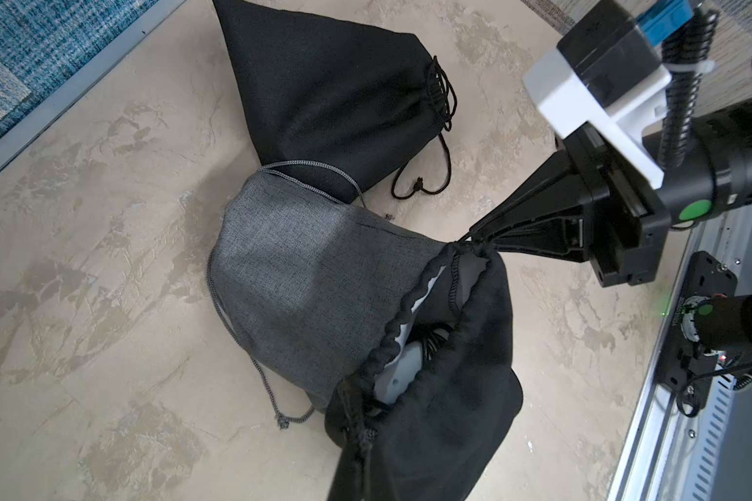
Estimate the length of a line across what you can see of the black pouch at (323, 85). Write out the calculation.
Physical size ≈ 14.7 cm
Opposite edges: (302, 180), (339, 20)
Size in the image = sqrt((339 - 302)^2 + (180 - 20)^2) = 164 px
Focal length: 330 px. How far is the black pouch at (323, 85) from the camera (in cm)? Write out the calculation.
Depth = focal length * physical size / size in the image = 330 * 14.7 / 164 = 29.6 cm
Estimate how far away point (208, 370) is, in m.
0.314
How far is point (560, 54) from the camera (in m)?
0.156
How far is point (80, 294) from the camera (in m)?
0.303
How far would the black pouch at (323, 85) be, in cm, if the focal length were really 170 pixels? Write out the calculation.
Depth = focal length * physical size / size in the image = 170 * 14.7 / 164 = 15.2 cm
